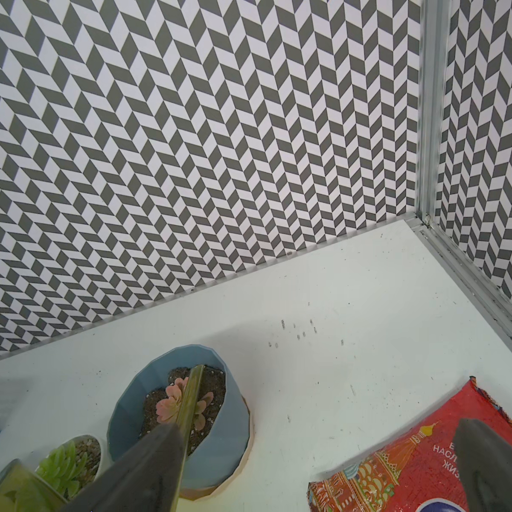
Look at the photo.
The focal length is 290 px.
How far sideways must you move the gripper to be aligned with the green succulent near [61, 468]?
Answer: That's 26.1 centimeters left.
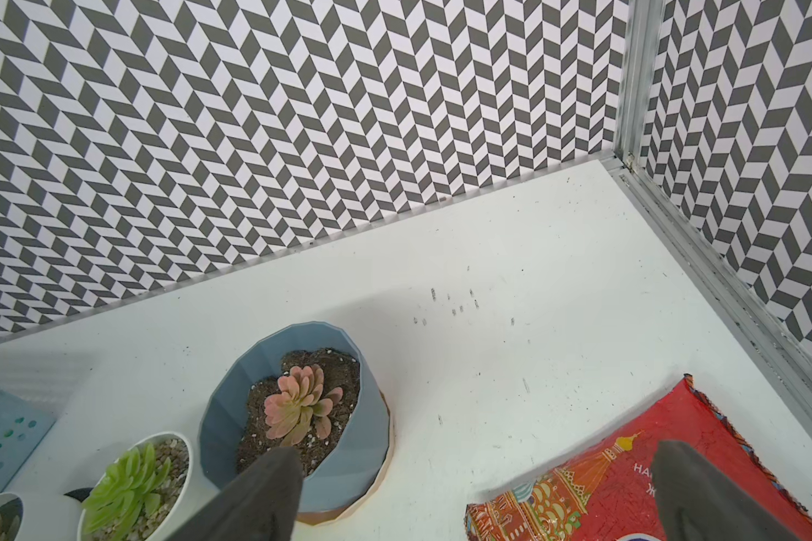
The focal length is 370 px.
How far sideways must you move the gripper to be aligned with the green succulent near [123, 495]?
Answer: That's 26.1 centimeters left.
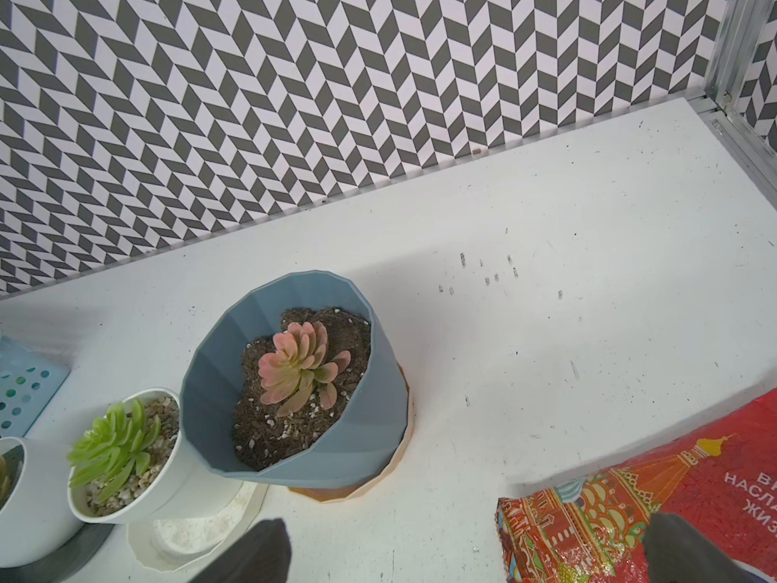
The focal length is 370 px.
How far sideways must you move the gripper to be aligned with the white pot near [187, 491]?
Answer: That's 18.8 centimeters left.
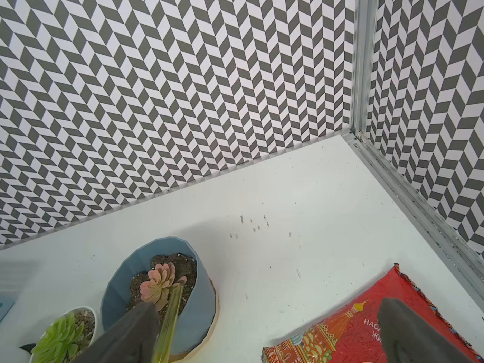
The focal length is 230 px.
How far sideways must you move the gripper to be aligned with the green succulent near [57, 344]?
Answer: That's 25.8 centimeters left.
